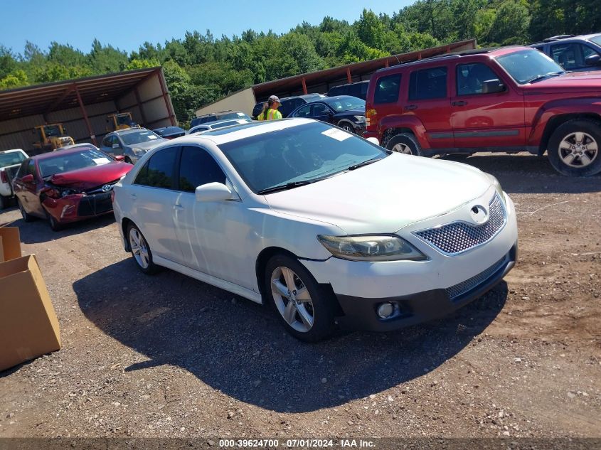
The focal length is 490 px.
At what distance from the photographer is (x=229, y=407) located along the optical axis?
3.22 metres

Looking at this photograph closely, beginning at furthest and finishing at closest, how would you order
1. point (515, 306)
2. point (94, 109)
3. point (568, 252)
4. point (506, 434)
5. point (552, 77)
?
point (94, 109), point (552, 77), point (568, 252), point (515, 306), point (506, 434)

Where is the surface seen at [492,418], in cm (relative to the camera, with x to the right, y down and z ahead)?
(105, 105, 267)

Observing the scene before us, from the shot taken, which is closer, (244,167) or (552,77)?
(244,167)

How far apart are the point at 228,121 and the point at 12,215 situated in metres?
7.21

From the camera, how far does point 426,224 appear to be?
3252 mm

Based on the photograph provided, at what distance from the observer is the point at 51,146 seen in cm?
2877

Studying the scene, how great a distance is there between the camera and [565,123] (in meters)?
6.79

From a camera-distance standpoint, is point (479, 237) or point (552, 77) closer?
point (479, 237)

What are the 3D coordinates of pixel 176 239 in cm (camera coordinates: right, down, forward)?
(-127, 15, 502)

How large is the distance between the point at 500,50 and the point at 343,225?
6.22 meters

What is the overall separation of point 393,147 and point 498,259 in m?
5.94

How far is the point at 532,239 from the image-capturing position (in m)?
5.02

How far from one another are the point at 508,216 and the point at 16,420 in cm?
402

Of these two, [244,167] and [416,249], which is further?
[244,167]

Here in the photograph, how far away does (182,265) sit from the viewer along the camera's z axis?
513 centimetres

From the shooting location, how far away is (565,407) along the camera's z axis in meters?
2.64

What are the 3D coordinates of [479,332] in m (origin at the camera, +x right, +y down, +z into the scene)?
(1.29, 0.77, 3.51)

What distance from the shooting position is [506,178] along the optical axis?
768 centimetres

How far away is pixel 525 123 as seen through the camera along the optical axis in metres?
7.21

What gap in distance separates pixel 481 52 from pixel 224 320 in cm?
621

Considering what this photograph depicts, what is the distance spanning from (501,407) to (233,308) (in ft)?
8.89

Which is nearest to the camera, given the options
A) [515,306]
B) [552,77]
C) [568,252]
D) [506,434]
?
[506,434]
